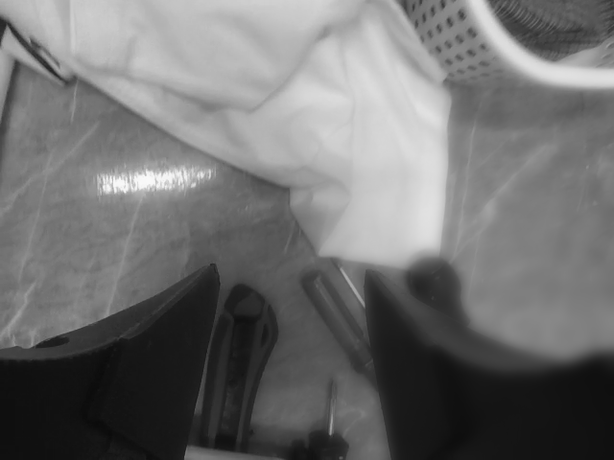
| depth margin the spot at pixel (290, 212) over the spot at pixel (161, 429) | 16.8 cm |
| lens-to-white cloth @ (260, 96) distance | 22.8 cm |
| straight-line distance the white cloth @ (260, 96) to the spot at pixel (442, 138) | 14.6 cm |
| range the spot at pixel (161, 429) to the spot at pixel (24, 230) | 18.4 cm |
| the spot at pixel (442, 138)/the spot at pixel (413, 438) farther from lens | the spot at pixel (442, 138) |
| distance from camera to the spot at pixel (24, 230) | 21.6 cm |
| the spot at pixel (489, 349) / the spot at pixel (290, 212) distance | 19.7 cm |
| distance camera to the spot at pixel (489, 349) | 7.4 cm |
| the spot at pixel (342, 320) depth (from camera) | 26.1 cm |
